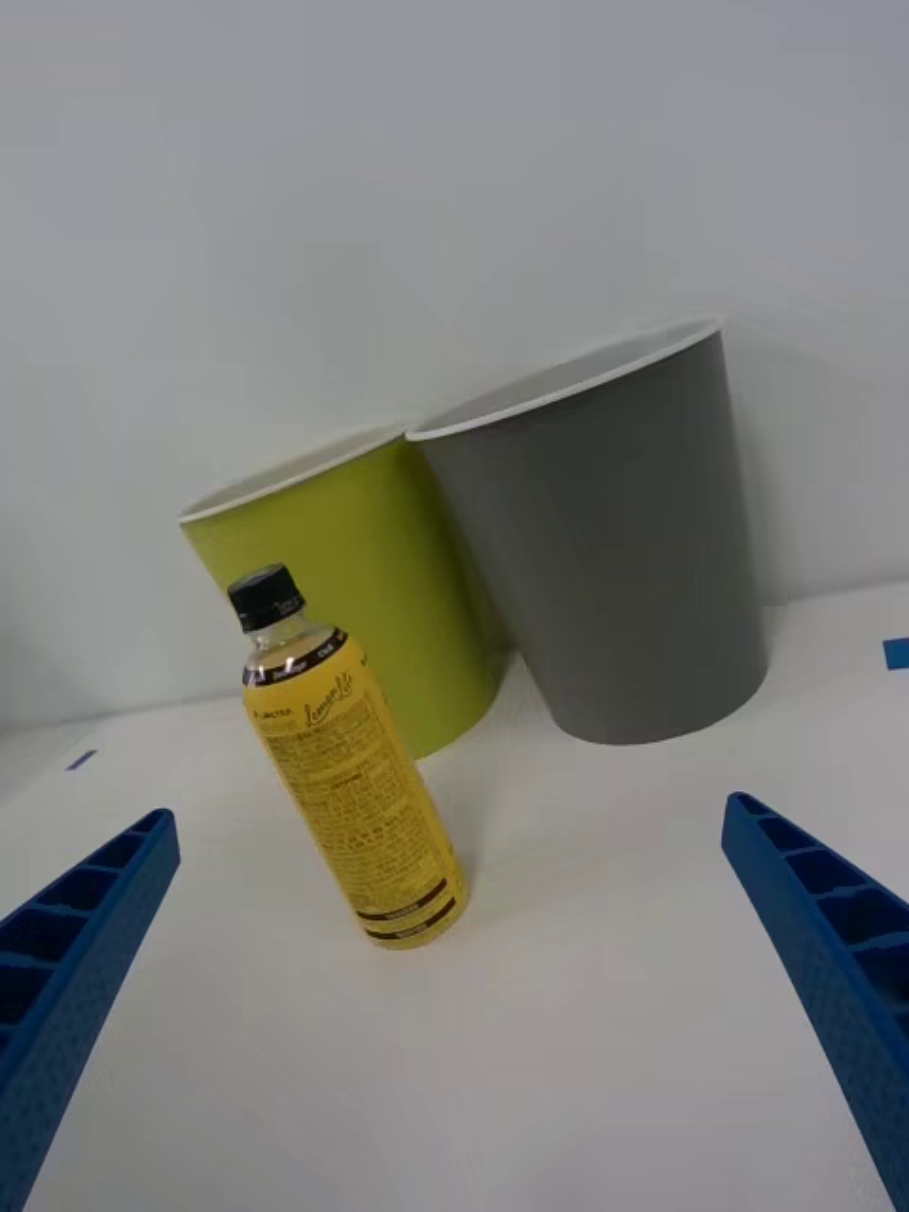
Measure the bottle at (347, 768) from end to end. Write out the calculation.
Actual size ≈ 20.9 cm
Endpoints: (250, 573), (432, 938)
Size in the image = √((432 − 250)² + (938 − 573)²) = 408 px
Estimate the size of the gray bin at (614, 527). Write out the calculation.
Actual size ≈ 27.7 cm
Endpoints: (558, 367), (706, 723)
Size in the image = √((706 − 558)² + (723 − 367)²) = 386 px
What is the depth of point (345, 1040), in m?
0.348
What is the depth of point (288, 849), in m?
0.514
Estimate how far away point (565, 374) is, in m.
0.545
